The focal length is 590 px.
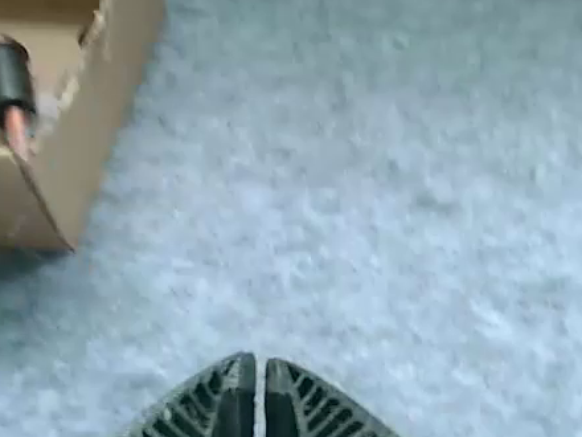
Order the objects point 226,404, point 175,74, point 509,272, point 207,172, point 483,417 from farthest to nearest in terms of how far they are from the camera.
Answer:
point 175,74 > point 207,172 > point 509,272 > point 483,417 > point 226,404

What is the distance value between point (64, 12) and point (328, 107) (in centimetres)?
13.6

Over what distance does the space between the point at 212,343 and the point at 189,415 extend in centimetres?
8.4

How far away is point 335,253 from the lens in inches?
8.16

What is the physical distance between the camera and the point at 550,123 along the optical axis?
247 millimetres

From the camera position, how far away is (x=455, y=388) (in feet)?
0.580

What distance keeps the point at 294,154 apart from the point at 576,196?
4.24 inches

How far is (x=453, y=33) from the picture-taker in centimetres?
28.6

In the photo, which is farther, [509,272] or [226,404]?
[509,272]

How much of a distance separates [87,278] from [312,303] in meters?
0.077

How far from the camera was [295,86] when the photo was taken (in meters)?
0.262

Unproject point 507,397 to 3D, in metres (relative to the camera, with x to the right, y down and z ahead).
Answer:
(0.065, 0.054, 0.175)

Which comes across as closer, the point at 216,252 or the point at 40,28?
the point at 216,252

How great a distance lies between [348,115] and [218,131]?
0.177 ft

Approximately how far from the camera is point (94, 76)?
222 mm

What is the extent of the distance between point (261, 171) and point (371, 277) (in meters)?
0.062

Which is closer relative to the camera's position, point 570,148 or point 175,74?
point 570,148

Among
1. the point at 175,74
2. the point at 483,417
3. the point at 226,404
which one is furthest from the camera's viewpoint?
the point at 175,74

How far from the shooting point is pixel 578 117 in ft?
0.819

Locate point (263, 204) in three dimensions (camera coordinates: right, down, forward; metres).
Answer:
(-0.010, -0.005, 0.221)

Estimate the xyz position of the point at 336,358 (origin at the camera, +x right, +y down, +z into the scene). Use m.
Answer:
(0.014, 0.043, 0.183)

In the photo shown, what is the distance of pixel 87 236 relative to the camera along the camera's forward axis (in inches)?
8.45

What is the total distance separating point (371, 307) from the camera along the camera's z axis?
0.194m
